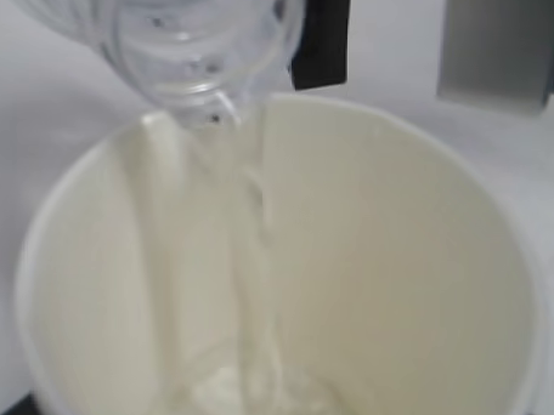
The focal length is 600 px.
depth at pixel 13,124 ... 29.5 centimetres
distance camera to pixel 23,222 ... 24.7 centimetres
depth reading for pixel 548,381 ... 20.8 centimetres
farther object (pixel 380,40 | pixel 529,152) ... Pixel 380,40
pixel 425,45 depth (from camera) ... 37.7 centimetres
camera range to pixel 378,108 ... 32.4 centimetres
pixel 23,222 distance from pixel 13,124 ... 7.2 centimetres
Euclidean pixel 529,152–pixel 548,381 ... 13.4 centimetres
